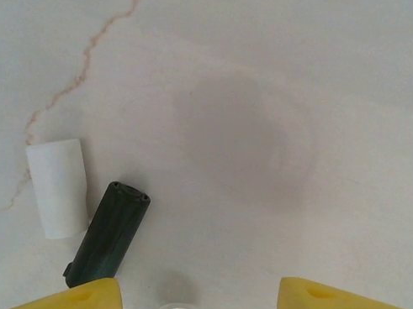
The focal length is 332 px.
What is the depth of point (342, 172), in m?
0.111
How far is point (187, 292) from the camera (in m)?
0.122
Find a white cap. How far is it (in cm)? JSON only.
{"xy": [57, 187], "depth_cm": 10.5}
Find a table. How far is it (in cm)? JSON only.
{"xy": [278, 72], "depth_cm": 10.7}
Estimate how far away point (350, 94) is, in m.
0.107
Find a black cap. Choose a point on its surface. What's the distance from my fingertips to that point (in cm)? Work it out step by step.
Where the fingertips would meet: at (199, 294), depth ≈ 9.4 cm
Black cap: at (109, 233), depth ≈ 10.6 cm
Forward = object depth − fingertip depth = 10.6 − 9.4 = 1.2 cm
Right of the fingertips ≈ -2.9 cm
Down from the fingertips ≈ -1.5 cm
Straight-line distance = √(forward² + right² + down²) = √(1.2² + (-2.9)² + (-1.5)²) = 3.5 cm
